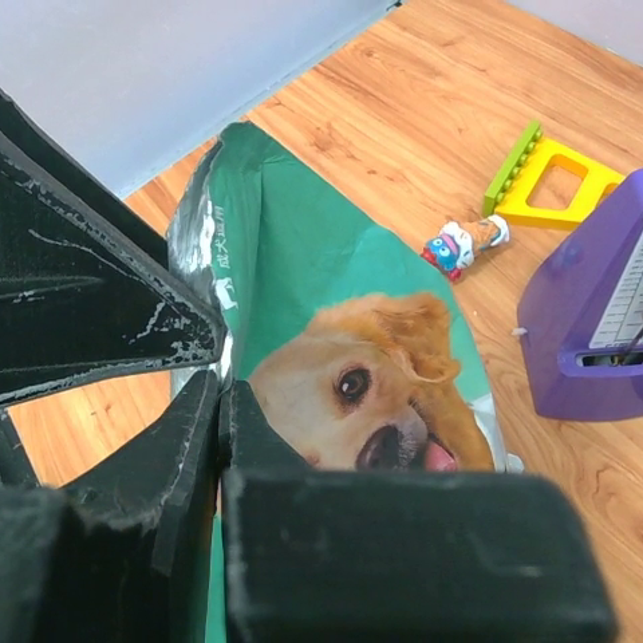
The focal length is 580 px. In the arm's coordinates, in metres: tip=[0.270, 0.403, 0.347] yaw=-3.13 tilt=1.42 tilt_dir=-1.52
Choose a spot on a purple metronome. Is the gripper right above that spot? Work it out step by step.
Purple metronome: at (610, 304)
Going straight down, the gripper lands at: (349, 565)
Offset right in the picture: about 0.179 m
Offset up in the picture: about 0.124 m
Picture right, in the arm's axes = (cos(yaw), sin(yaw)) = (cos(-3.13), sin(-3.13)) = (-1.000, -0.012)
Picture up, in the arm's axes = (-sin(yaw), cos(yaw)) = (0.012, -1.000)
Move = offset right * picture right + offset up * picture up = 0.179 * (-1.000, -0.012) + 0.124 * (0.012, -1.000) = (-0.178, -0.126) m
Target = tip + move = (0.270, 0.403) + (-0.178, -0.126) = (0.092, 0.277) m
Length of the move = sqrt((-0.178)^2 + (-0.126)^2) = 0.218 m
Lined up (within 0.02 m)? 0.218 >= 0.02, so no
